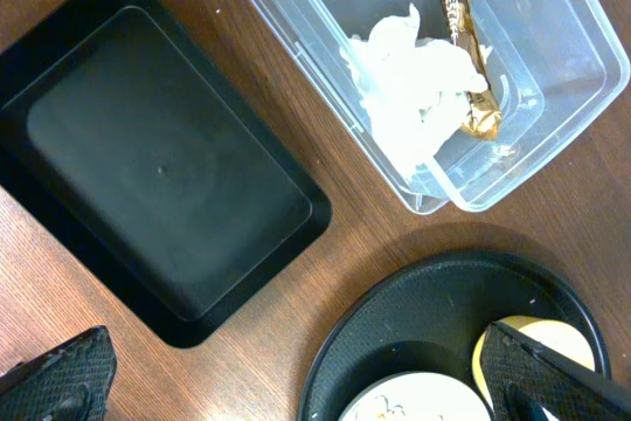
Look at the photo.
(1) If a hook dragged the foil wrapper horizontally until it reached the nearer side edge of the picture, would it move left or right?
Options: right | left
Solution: right
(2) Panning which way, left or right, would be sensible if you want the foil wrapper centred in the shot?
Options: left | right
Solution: right
